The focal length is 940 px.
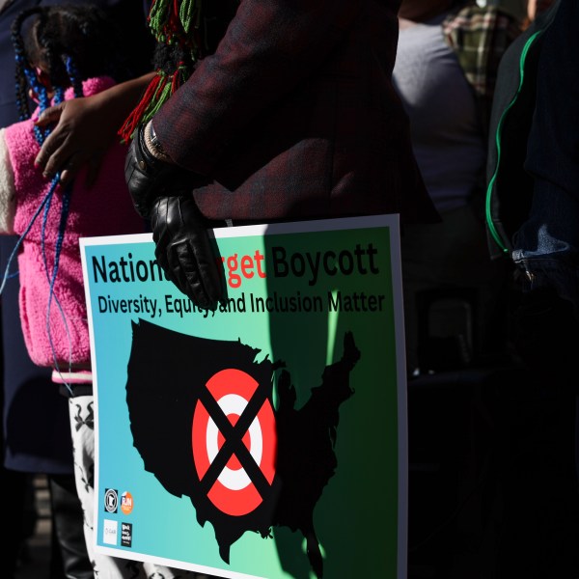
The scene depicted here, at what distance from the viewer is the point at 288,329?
64.6 inches

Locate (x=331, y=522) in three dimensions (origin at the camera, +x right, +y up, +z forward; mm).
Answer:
(72, -399, 1604)

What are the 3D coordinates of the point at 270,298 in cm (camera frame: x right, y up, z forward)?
(-3, -2, 166)

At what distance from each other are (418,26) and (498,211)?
127 cm

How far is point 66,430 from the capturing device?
7.80ft

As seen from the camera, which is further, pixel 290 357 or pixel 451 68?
pixel 451 68

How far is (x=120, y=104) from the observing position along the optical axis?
2064mm

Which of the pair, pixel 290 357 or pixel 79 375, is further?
pixel 79 375

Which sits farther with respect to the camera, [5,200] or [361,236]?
[5,200]

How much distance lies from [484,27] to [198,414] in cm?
162

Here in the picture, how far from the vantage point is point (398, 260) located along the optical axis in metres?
1.49

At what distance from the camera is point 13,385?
94.5 inches

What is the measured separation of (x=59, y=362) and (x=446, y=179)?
132 cm

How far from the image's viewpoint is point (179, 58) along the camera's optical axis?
174 cm

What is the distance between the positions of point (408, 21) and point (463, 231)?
0.70 metres

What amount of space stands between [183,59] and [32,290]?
700 millimetres

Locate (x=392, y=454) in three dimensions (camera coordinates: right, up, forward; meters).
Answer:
(0.17, -0.27, 1.53)

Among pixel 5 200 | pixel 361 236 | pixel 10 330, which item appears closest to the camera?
pixel 361 236

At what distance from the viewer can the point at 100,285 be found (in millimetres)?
1912

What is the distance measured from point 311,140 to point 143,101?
0.42 metres

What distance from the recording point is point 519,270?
1.72 metres

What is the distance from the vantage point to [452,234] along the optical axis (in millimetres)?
2795

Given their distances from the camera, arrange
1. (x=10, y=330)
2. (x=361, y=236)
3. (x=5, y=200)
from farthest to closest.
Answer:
1. (x=10, y=330)
2. (x=5, y=200)
3. (x=361, y=236)
